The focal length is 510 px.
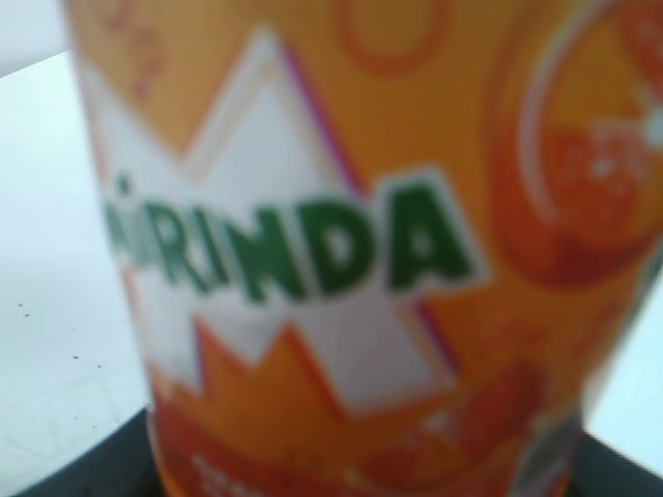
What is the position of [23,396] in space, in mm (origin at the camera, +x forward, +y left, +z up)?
(202, 121, -65)

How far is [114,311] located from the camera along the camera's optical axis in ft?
0.808

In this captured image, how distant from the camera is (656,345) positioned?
0.802 ft

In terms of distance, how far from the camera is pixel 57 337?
0.229 meters

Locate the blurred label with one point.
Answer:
(312, 249)

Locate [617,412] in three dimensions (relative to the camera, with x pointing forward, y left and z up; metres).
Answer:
(0.212, -0.118, -0.074)

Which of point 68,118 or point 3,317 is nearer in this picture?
point 3,317

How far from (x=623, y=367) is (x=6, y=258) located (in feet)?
1.017

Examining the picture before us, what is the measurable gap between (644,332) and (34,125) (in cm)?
45.0

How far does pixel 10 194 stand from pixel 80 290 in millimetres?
118

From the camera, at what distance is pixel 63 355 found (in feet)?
0.724

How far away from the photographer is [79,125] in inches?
16.80

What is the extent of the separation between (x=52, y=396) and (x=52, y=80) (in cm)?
41.5

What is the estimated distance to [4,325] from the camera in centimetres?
23.2

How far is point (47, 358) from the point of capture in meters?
0.219

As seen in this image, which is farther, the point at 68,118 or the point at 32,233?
the point at 68,118

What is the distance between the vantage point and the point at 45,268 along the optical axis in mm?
269

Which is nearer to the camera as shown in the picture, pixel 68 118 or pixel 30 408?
pixel 30 408
